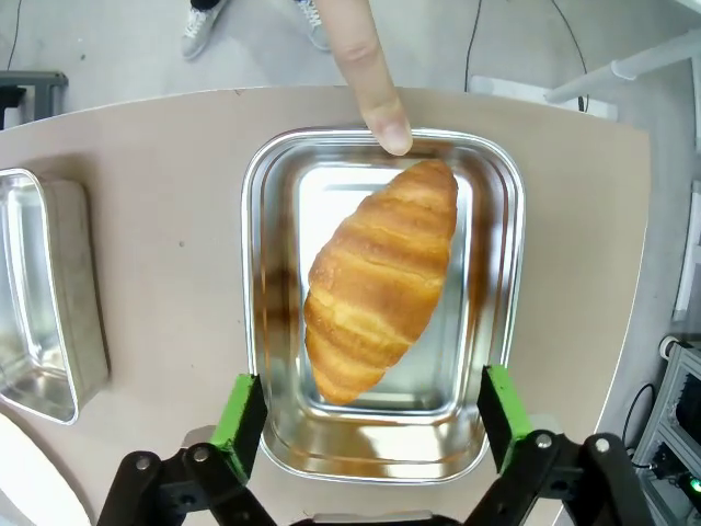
The distance between the lens and the pan at pixel (497,330) is 18.5 cm.
In the comparison between the point at (185,375) and the croissant at pixel (380,281), the closer to the camera is the croissant at pixel (380,281).
The croissant at pixel (380,281) lies at a distance from the pan at pixel (497,330) of about 6.3 cm.
The front-to-back separation from the point at (378,123) back to the point at (581,313) is 7.5 cm.
From where the picture was taken, the point at (642,410) is about 115.4 cm away.
